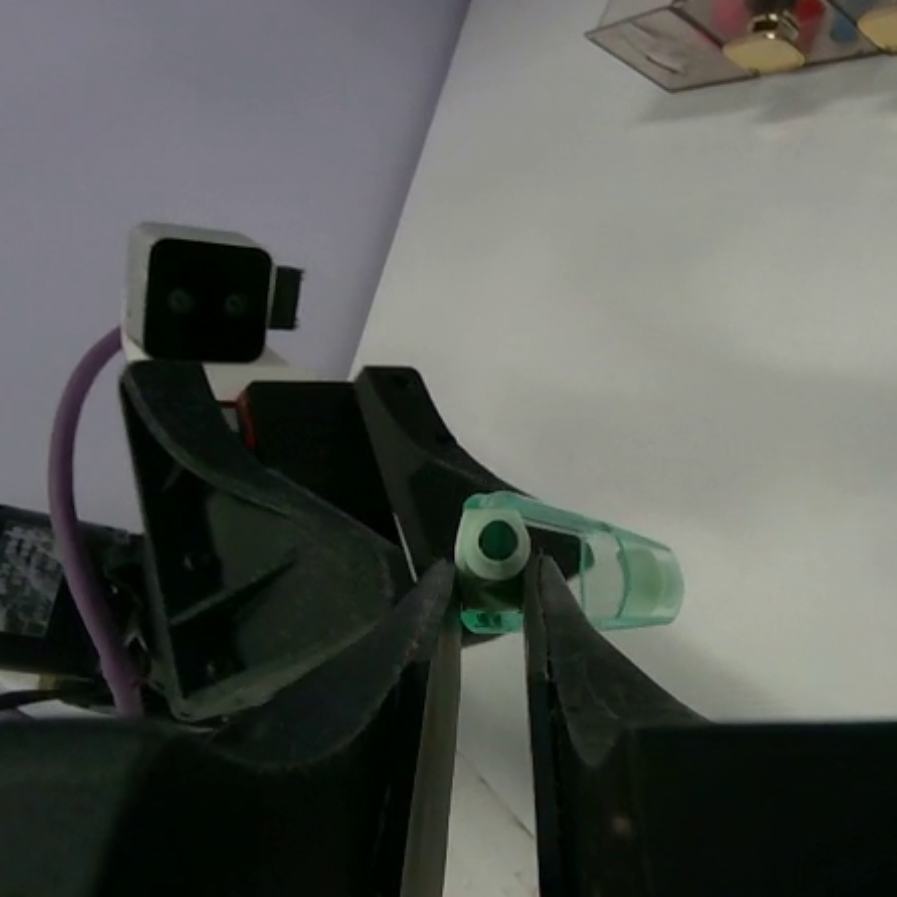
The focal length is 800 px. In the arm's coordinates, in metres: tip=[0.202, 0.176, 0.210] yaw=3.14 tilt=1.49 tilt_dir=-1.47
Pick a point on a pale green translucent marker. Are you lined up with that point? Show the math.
Pale green translucent marker: at (628, 584)
Where the gripper would land if lowered straight down: (494, 573)
Offset right in the picture ≈ -0.007 m (as if seen from straight overhead; perspective puts the point's pixel right of the landing spot)
Offset up in the picture ≈ 0.011 m
Picture right, in the arm's axes = (cos(yaw), sin(yaw)) = (cos(3.14), sin(3.14)) = (-1.000, 0.002)
Picture up, in the arm's axes = (-sin(yaw), cos(yaw)) = (-0.002, -1.000)
Move = offset right * picture right + offset up * picture up = -0.007 * (-1.000, 0.002) + 0.011 * (-0.002, -1.000) = (0.007, -0.011) m
Goal = tip + move = (0.202, 0.176) + (0.007, -0.011) = (0.209, 0.165) m
Length of the move = sqrt(0.007^2 + (-0.011)^2) = 0.013 m
Lined up (within 0.02 m)? 0.013 < 0.02, so yes
